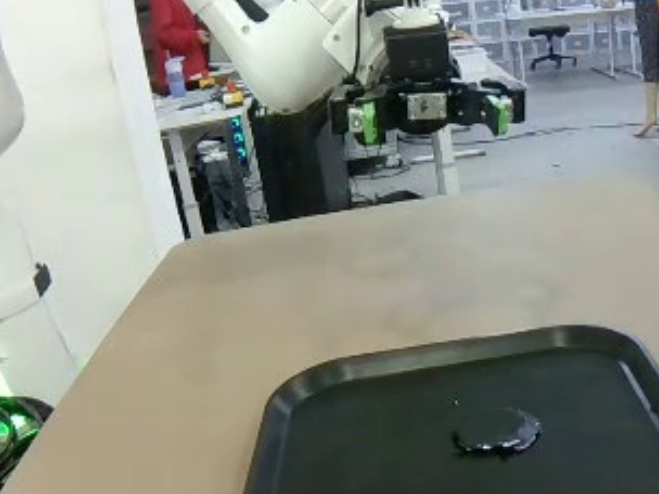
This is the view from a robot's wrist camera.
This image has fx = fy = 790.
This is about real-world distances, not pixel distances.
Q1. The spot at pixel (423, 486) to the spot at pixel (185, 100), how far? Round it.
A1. A straight line from the spot at pixel (423, 486) to the spot at pixel (185, 100) would be 318 cm long.

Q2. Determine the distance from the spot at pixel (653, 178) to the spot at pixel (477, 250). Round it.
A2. The spot at pixel (653, 178) and the spot at pixel (477, 250) sit about 344 cm from each other.

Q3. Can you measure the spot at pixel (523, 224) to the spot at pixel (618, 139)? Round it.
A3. The direct distance between the spot at pixel (523, 224) and the spot at pixel (618, 139) works out to 410 cm.

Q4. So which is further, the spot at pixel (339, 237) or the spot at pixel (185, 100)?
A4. Between the spot at pixel (339, 237) and the spot at pixel (185, 100), the object deeper in the scene is the spot at pixel (185, 100).

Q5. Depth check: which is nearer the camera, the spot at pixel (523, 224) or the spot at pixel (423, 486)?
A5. Weighing the spot at pixel (523, 224) against the spot at pixel (423, 486) for camera distance, the nearer is the spot at pixel (423, 486).

